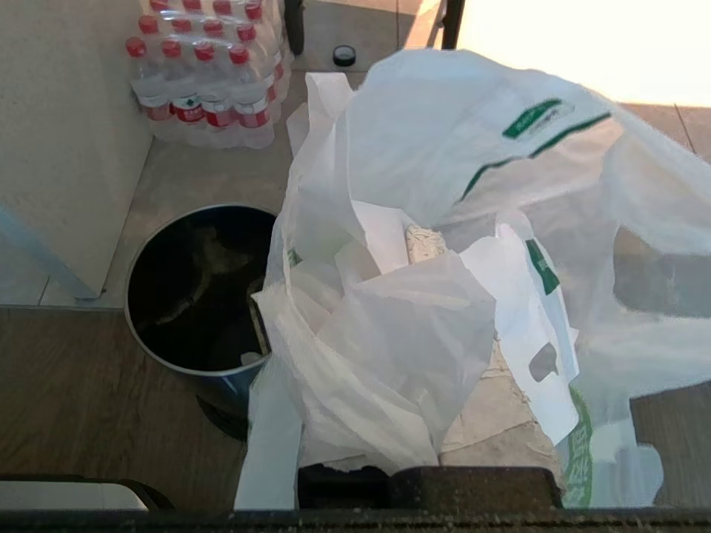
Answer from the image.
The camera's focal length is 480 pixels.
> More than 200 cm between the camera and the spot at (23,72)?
No.
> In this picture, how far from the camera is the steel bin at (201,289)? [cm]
63.0 cm.
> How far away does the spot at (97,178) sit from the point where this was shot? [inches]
31.2 in.
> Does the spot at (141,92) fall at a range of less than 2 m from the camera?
Yes.
